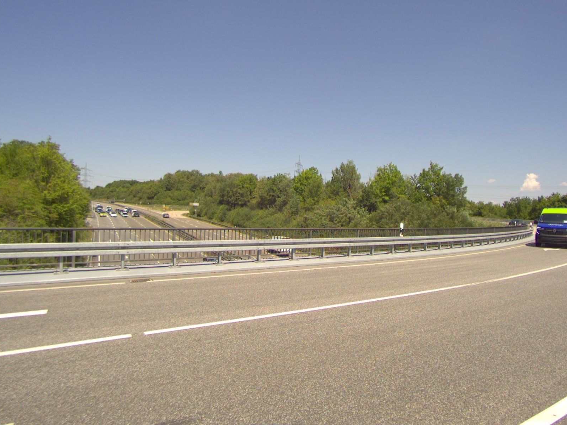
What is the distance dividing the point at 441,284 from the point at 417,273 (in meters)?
1.66

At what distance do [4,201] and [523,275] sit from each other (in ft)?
101

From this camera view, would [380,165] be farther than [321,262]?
Yes

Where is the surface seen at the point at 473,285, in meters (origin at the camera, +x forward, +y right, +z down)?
(7.81, 4.20, 1.56)

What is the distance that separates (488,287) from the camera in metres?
7.72

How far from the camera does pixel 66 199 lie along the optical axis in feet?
106

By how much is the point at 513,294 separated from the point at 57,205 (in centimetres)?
3372

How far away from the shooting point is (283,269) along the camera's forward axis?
950 centimetres

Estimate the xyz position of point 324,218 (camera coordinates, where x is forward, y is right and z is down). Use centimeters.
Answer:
(7039, 824, 110)

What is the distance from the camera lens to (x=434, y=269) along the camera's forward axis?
10.1 meters

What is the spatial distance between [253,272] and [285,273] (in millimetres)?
829

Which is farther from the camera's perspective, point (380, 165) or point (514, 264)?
point (380, 165)

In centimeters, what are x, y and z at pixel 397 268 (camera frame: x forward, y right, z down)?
(1019, 331, 157)

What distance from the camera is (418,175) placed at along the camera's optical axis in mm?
64151

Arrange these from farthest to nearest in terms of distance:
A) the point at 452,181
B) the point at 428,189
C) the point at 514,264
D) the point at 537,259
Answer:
the point at 428,189 > the point at 452,181 > the point at 537,259 > the point at 514,264

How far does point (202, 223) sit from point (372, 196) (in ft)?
191

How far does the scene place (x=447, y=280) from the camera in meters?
8.50

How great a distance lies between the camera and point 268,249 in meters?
11.7

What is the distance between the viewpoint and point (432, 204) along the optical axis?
56.2 meters

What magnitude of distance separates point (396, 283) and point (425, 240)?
1069 centimetres

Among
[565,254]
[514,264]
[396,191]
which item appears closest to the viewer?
[514,264]

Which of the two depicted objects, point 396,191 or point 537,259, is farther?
point 396,191

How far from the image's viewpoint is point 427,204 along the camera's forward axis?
180 feet
